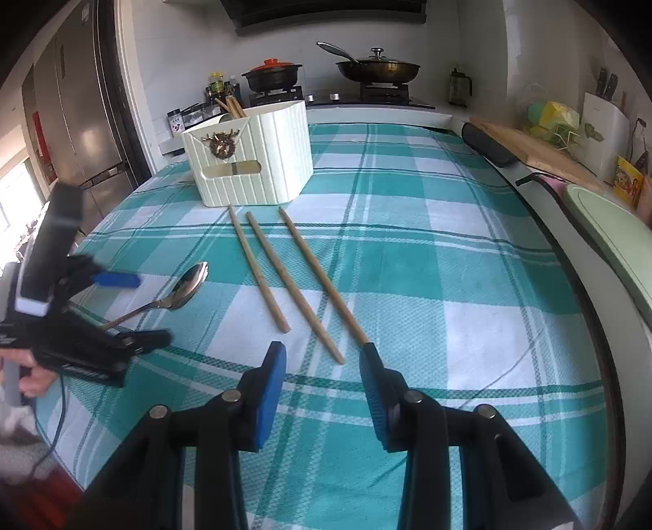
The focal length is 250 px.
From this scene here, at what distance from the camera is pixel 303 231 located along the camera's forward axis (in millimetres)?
271

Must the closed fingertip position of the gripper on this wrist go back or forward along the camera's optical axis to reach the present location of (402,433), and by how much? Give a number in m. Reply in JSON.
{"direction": "back", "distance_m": 0.063}

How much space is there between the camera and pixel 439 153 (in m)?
0.43

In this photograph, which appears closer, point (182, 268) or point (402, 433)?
point (402, 433)

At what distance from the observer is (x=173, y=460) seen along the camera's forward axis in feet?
0.16

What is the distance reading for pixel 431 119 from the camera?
1.837ft

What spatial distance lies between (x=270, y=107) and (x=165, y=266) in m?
0.28

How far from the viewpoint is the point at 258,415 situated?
0.07 meters

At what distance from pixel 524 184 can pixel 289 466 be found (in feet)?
1.41

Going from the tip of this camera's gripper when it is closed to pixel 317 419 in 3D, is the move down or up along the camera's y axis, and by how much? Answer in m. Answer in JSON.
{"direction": "down", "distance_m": 0.048}

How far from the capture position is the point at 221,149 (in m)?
0.26

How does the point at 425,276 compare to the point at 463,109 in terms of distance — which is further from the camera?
the point at 463,109

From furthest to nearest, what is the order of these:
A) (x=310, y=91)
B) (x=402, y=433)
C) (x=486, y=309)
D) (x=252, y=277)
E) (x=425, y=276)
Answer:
(x=310, y=91), (x=252, y=277), (x=425, y=276), (x=486, y=309), (x=402, y=433)

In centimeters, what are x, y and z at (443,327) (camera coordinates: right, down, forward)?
(9.2, 3.5, 17.1)

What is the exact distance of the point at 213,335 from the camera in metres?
0.19

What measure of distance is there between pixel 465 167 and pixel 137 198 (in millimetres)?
718

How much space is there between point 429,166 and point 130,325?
1.610ft

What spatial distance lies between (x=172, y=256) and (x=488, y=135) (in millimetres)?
587

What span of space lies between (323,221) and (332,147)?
29.8cm

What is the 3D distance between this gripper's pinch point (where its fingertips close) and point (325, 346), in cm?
4.5

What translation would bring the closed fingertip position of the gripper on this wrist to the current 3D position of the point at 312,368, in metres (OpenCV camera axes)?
(-0.007, 0.022, 0.033)

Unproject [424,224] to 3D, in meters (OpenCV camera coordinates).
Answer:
(0.115, -0.064, 0.261)

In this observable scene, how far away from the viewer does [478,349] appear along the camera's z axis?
0.15 metres

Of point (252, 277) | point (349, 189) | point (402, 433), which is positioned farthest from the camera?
point (349, 189)

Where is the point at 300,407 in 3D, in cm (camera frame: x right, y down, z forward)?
(-1.4, 7.9, 14.3)

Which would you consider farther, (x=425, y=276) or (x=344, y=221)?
(x=344, y=221)

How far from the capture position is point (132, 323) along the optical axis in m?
0.20
